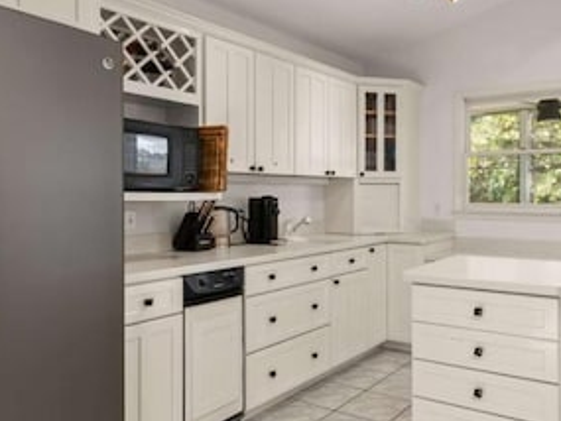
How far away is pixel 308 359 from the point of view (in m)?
3.21

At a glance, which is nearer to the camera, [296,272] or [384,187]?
[296,272]

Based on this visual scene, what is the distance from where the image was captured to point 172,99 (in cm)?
284

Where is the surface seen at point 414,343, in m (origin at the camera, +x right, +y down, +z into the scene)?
(0.61, 0.59, 2.14)

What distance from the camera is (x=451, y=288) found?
2000 millimetres

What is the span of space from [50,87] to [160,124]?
3.39 ft

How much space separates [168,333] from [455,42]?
3431 millimetres

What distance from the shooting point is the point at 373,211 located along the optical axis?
14.0 feet

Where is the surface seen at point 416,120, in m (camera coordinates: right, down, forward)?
(1.27, -0.82, 4.36)

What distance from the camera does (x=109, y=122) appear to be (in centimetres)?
192

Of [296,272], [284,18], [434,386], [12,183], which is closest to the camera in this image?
[12,183]

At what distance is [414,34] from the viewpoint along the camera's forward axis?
14.0 feet

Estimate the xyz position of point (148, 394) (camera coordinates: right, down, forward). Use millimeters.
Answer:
(-538, 800, 2344)

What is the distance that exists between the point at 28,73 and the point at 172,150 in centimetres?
115

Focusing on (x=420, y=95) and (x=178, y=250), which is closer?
(x=178, y=250)

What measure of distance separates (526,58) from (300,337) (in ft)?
9.48

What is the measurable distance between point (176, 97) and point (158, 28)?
0.36 m

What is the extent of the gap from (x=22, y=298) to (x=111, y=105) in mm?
708

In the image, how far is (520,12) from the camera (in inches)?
150

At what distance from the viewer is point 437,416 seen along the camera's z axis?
81.3 inches

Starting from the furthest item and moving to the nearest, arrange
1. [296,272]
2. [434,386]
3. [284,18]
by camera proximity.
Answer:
[284,18]
[296,272]
[434,386]

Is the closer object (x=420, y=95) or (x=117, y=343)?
(x=117, y=343)

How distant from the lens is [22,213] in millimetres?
1687
